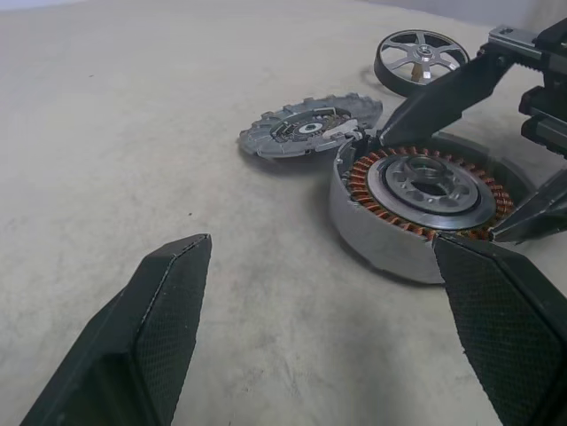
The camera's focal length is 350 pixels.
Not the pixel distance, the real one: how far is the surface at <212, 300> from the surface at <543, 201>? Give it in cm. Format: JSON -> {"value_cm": 12.6}
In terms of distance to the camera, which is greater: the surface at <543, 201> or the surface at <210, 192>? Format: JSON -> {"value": "surface at <210, 192>"}
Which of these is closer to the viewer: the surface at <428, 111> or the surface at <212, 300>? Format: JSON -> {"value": "surface at <212, 300>"}
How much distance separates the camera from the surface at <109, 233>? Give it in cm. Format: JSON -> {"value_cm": 15.9}
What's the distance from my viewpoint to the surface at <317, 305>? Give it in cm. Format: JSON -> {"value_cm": 13.3}
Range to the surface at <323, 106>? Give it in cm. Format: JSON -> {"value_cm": 22.7}
